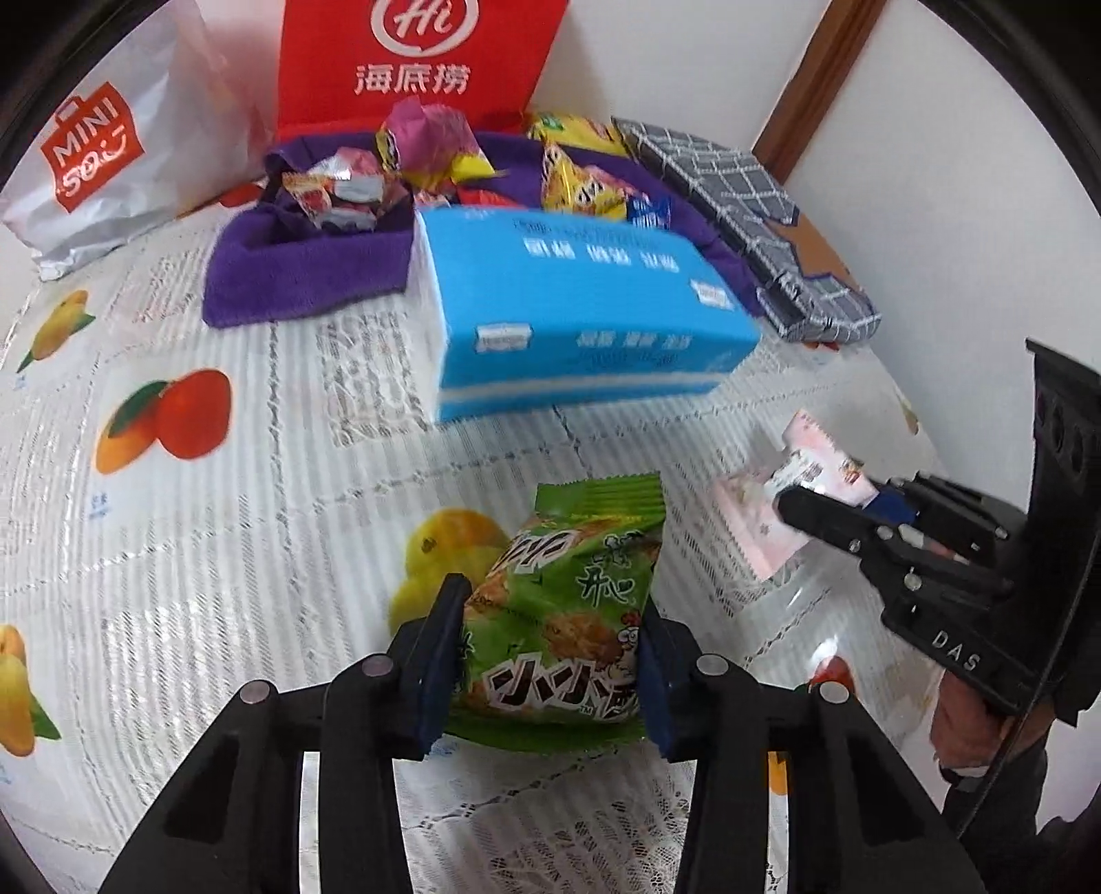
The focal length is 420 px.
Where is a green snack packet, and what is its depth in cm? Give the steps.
Position in the image: (552, 622)
Edge pixels: (468, 599), (641, 618)
Size in the image = sqrt((641 - 468)**2 + (618 - 599)**2) = 174 px
Actual size ~ 4.2 cm
Distance = focal length * actual size / size in the image = 420 * 4.2 / 174 = 10.1 cm
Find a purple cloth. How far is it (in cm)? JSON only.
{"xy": [273, 265], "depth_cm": 15.0}
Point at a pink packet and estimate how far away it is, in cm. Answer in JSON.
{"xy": [816, 463], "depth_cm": 15.1}
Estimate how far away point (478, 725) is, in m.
0.09
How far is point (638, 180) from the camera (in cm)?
32.4
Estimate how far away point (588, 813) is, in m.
0.11
